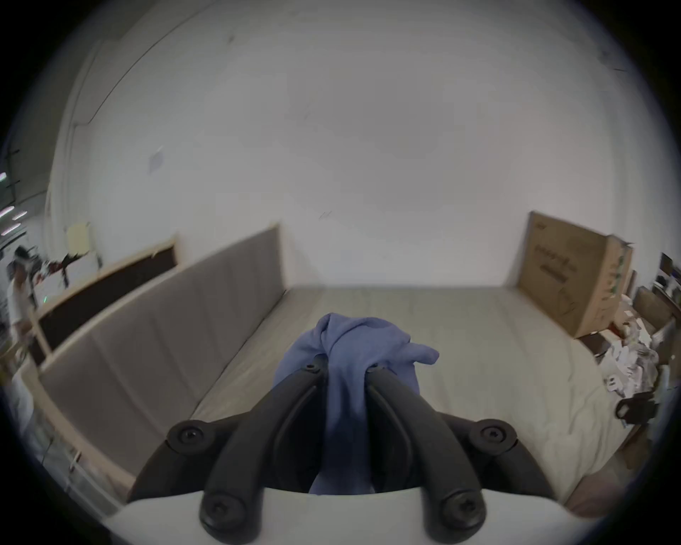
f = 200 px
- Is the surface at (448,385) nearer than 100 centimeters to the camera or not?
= yes
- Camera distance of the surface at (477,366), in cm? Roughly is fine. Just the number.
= 53
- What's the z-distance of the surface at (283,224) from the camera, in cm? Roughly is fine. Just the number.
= 108
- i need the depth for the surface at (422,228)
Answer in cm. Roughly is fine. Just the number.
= 99
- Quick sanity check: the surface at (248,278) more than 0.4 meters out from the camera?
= yes
